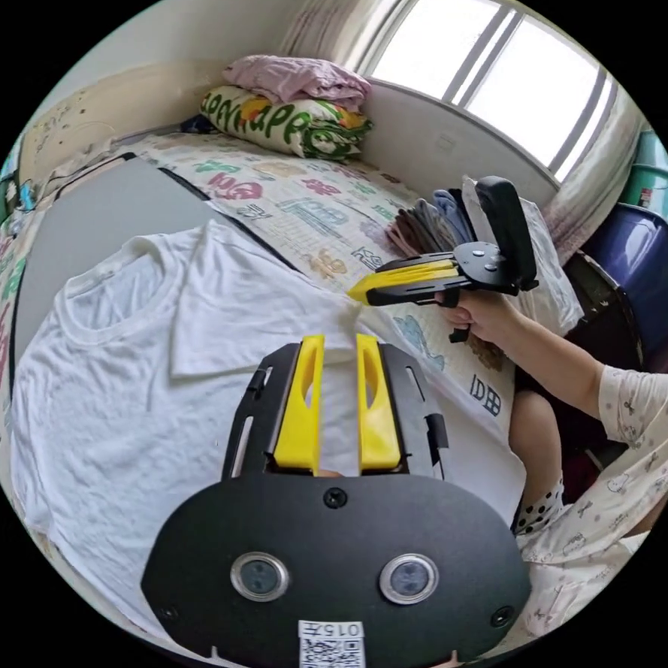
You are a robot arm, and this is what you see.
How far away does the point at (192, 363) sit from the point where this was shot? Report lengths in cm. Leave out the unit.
17.9

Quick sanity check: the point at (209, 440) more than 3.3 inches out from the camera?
Yes

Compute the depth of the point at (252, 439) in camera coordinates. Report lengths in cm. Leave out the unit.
6.5

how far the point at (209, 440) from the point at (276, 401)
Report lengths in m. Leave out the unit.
0.127

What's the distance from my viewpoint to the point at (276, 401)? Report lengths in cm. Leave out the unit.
7.9

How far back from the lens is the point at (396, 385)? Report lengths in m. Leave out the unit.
0.086

